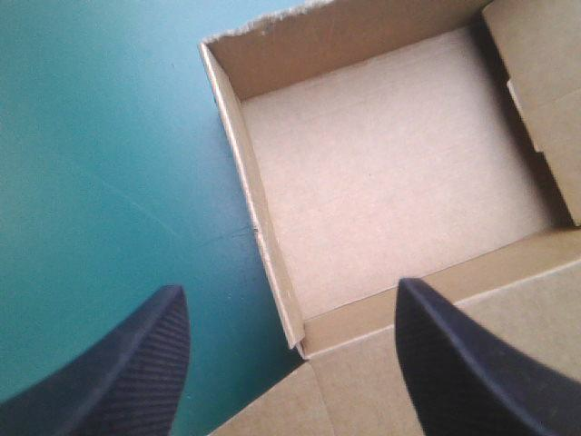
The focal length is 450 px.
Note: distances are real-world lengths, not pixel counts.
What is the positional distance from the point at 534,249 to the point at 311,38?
0.658 ft

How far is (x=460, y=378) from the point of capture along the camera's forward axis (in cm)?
8.0

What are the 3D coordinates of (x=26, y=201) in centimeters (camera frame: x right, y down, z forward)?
(-19.9, 0.4, 34.6)

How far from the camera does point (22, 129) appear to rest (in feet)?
1.166

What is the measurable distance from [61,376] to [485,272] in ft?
0.869

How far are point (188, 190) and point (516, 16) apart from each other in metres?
0.261

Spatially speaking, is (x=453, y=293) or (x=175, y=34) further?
(x=175, y=34)

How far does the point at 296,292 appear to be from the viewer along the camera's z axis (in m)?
0.330

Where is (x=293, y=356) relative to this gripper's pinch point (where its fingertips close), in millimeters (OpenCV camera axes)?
(3, 87, 211)

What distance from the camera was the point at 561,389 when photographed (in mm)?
68

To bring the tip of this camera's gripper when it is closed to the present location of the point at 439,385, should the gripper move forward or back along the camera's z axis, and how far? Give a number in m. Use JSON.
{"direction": "back", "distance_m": 0.029}

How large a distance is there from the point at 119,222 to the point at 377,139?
0.682ft

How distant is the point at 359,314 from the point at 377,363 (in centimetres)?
5.5

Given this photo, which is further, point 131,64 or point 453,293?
point 131,64

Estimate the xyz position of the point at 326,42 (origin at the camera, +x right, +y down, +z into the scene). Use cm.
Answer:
(2.6, -10.0, 29.4)

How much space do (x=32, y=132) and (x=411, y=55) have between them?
305 mm

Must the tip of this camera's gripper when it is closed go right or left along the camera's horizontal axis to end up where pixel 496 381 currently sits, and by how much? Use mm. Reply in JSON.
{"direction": "right", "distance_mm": 31}

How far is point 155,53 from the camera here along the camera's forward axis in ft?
1.203

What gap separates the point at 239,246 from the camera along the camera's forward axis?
0.344 metres

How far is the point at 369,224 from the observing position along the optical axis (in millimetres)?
339

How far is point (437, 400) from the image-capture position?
0.093m

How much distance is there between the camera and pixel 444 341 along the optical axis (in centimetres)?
8.7

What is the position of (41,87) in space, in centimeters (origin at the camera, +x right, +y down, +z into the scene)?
(-19.5, -8.6, 36.1)

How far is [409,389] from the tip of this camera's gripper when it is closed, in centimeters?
3.4
